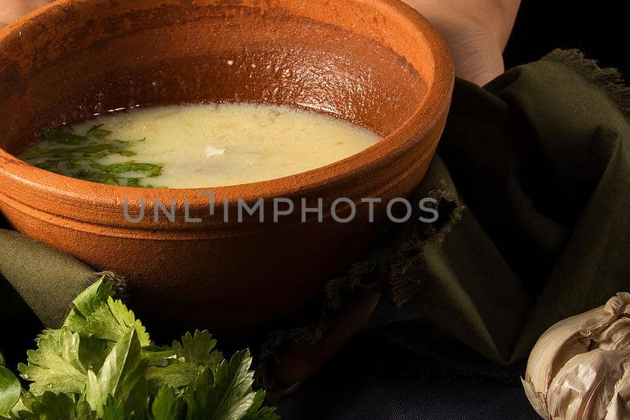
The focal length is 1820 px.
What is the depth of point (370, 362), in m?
0.747
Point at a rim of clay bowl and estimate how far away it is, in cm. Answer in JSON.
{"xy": [243, 190], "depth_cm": 65.1}
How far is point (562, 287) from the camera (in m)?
0.750
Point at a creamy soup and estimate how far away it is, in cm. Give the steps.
Position in the image: (198, 146)
Opposite edges: (24, 153), (378, 137)
Size in the image = √((378 - 24)² + (153 - 137)²) = 354 px
Actual size ≈ 14.7 cm
Distance = focal length · actual size / size in the image = 1820 · 14.7 / 354 = 75.6 cm
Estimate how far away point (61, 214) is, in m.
0.672
